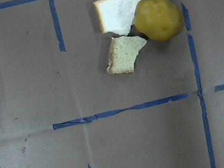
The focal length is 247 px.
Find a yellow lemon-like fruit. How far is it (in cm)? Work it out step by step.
Location: (157, 18)
Endpoints: (137, 5), (180, 32)
Size in the image = √((180 - 137)² + (32 - 5)²) = 51 px
True size ≈ 8.6 cm
Depth = focal length × true size / size in the image = 247 × 8.6 / 51 = 41.7 cm
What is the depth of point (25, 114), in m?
0.468
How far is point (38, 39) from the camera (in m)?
0.454
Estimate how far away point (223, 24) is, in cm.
46.1
